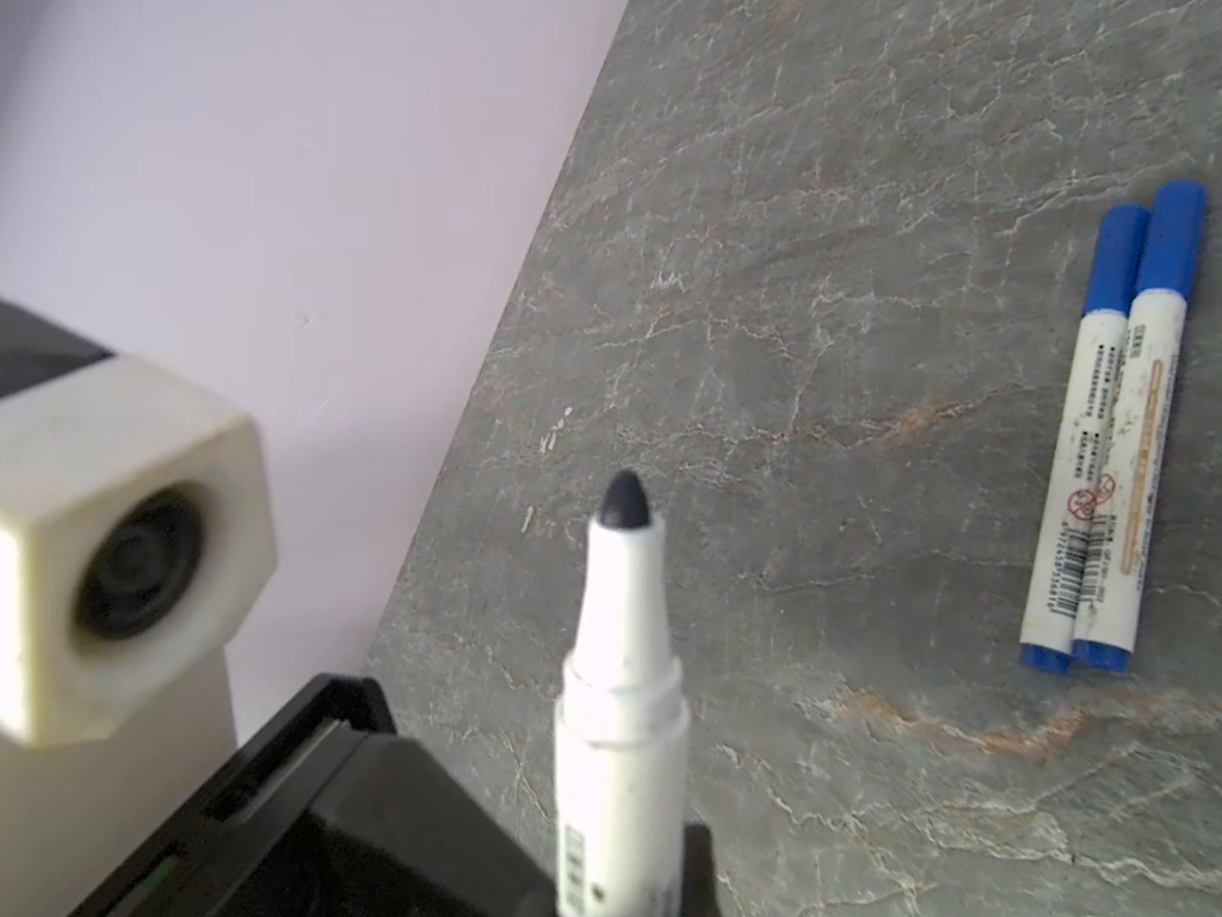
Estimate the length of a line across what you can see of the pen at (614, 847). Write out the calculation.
Actual size ≈ 1.2 cm
Edge pixels: (557, 847), (682, 847)
Apparent size = 682 − 557 = 125 px
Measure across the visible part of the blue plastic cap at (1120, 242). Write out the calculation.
Actual size ≈ 3.2 cm
Edge pixels: (1105, 308), (1129, 204)
Apparent size = √((1129 − 1105)² + (308 − 204)²) = 107 px
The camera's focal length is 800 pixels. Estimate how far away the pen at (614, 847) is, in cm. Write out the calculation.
Depth = focal length × actual size / apparent size = 800 × 1.2 / 125 = 7.7 cm
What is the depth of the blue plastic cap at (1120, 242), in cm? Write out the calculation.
Depth = focal length × actual size / apparent size = 800 × 3.2 / 107 = 23.9 cm
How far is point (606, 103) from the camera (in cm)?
61.2
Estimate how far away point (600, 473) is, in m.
0.46
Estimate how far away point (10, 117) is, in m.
0.51
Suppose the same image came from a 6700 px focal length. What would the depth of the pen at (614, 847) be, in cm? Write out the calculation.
Depth = focal length × actual size / apparent size = 6700 × 1.2 / 125 = 64.3 cm
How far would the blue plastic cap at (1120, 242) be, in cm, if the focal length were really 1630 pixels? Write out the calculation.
Depth = focal length × actual size / apparent size = 1630 × 3.2 / 107 = 48.7 cm
